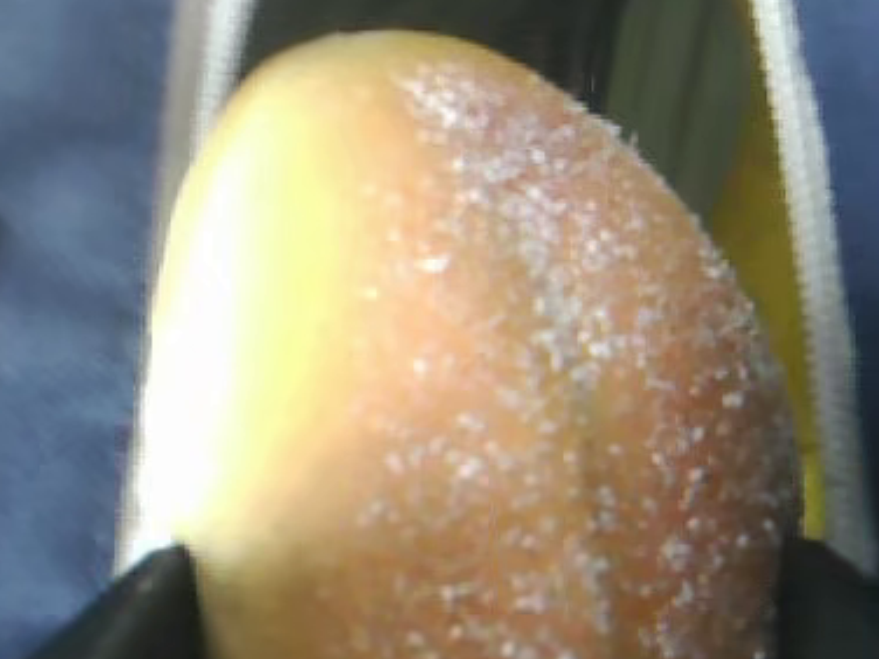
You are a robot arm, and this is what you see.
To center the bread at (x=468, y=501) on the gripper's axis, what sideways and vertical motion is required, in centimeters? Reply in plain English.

Jog 0.1 cm to the left and 2.5 cm up.

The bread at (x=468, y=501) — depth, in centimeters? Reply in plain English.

9.6 cm, roughly.

